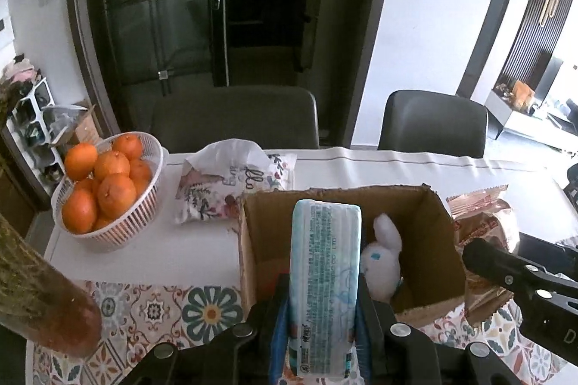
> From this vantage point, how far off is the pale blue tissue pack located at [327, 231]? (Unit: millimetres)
95 mm
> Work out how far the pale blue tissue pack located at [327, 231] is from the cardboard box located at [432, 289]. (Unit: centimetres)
28.9 cm
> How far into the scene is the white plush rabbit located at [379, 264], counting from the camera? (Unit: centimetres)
32.0 cm
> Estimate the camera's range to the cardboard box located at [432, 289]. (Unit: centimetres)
32.4 cm
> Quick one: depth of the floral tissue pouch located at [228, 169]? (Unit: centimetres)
40.2 cm
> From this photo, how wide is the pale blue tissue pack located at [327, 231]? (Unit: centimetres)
2.5 cm
